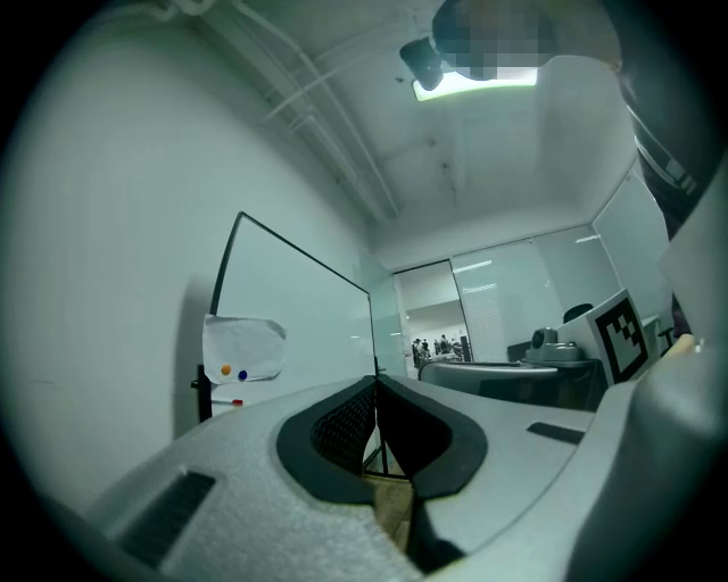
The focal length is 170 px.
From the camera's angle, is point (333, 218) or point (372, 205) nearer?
point (333, 218)

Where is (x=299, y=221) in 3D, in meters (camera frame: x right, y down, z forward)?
(-0.610, -0.627, 1.400)

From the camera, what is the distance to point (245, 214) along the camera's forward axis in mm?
588

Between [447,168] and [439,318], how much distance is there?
2331 mm

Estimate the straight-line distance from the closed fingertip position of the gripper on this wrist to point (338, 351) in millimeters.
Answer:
954

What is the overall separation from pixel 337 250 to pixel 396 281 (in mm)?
1150

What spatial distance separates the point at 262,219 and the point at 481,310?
8.426 ft

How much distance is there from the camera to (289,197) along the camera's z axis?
132.3cm

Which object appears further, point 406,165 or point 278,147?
point 406,165

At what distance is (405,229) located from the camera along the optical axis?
2.784 metres

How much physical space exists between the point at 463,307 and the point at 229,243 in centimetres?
246.4

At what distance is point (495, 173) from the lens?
2149 millimetres

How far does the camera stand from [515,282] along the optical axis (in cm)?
190.9

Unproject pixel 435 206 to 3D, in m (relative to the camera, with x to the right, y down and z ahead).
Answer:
(1.133, -1.461, 2.653)

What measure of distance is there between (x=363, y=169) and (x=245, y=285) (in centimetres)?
237.8

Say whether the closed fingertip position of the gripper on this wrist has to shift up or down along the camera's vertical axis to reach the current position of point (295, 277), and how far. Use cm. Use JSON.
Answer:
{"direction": "up", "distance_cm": 12.1}

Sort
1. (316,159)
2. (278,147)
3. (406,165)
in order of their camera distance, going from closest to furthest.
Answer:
(278,147)
(316,159)
(406,165)

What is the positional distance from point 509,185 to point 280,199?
3378mm

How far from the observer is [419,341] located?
7.910 ft

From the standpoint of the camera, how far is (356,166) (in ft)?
6.635

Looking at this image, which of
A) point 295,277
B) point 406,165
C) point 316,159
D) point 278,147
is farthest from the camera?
point 406,165

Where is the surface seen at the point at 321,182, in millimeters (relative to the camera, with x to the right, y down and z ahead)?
(-589, -1365, 1893)

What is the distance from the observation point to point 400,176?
2.383m

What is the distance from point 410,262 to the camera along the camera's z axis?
260.4 cm

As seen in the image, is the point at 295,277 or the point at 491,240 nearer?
the point at 295,277

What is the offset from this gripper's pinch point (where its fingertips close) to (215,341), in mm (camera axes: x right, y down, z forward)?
(-473, 99, 300)

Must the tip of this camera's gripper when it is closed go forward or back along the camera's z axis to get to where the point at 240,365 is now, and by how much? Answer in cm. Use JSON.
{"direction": "forward", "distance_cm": 35.5}
